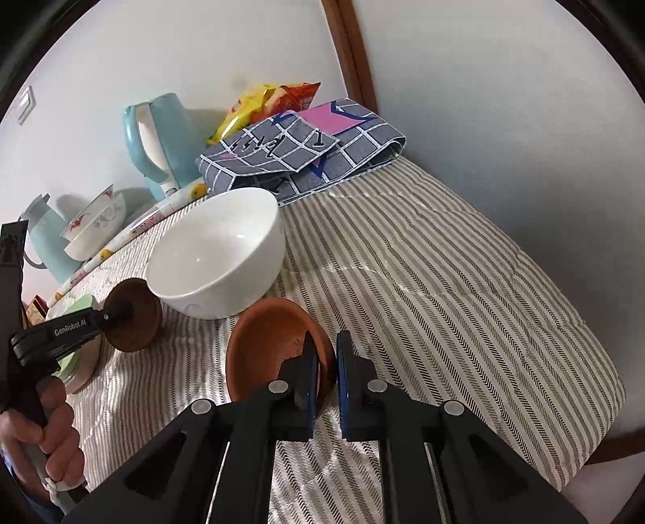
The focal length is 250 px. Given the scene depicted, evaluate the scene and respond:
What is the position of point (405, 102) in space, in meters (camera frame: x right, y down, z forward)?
(0.153, -0.342, 0.385)

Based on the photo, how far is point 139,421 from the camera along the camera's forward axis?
0.14 metres

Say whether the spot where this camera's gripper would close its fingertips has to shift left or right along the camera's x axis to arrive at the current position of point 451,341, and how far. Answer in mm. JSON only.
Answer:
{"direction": "right", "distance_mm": 78}

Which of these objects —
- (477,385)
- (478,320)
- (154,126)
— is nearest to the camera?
(477,385)

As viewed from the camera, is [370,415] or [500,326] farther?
[500,326]

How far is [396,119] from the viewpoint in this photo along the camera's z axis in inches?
17.59

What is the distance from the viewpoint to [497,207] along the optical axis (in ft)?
1.01

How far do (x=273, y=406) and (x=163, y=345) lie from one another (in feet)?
0.59

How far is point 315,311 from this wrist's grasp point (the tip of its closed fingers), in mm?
52

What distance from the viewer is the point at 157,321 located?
7.19 inches

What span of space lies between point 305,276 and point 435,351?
0.12 m

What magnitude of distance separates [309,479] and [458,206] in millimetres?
262

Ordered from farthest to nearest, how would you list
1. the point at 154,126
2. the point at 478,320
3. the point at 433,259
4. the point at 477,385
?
the point at 154,126
the point at 433,259
the point at 478,320
the point at 477,385

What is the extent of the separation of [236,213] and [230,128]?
0.956 ft

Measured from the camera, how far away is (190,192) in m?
0.35

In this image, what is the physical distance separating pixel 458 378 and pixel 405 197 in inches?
7.46

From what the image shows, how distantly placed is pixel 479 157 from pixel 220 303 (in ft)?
1.27

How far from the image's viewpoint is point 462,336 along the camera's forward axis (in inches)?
5.56

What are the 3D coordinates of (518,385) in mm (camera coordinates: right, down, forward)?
(119, 69, 109)

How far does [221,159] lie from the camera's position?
0.965 ft

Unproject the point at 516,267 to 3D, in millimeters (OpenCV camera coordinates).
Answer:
(157, -7, 163)

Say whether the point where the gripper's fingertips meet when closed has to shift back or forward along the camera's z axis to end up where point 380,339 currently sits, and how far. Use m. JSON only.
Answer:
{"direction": "forward", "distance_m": 0.025}

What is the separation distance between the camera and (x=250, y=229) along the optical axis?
0.21 meters

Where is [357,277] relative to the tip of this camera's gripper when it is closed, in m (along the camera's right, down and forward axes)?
(0.022, -0.035, 0.062)

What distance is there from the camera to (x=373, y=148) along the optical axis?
0.27 meters

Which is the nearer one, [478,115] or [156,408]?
[156,408]
